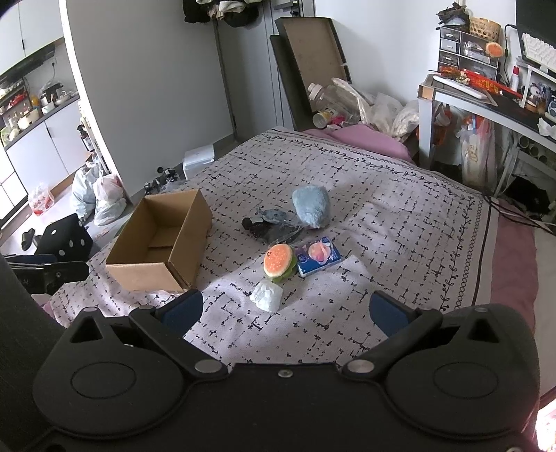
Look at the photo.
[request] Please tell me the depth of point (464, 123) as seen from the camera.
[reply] 74.4cm
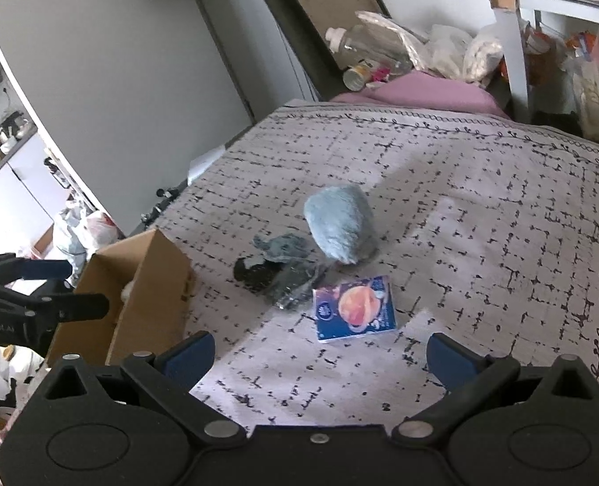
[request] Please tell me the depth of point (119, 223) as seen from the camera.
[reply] 139.7cm
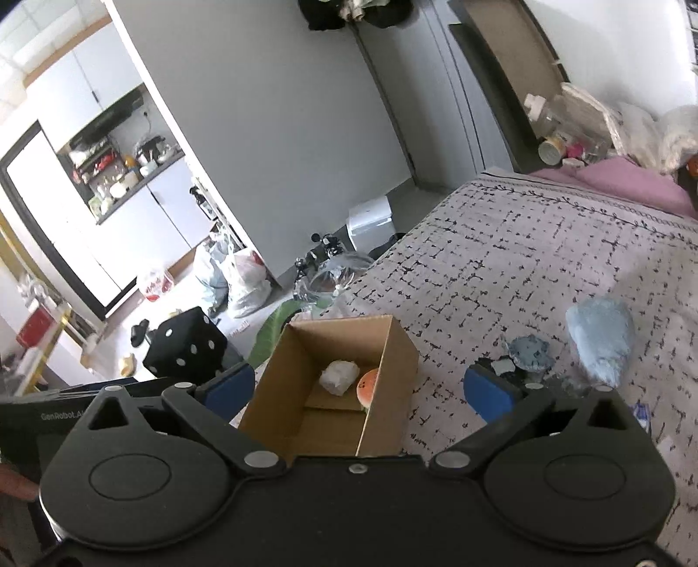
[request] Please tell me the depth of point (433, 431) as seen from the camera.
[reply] 32.9cm
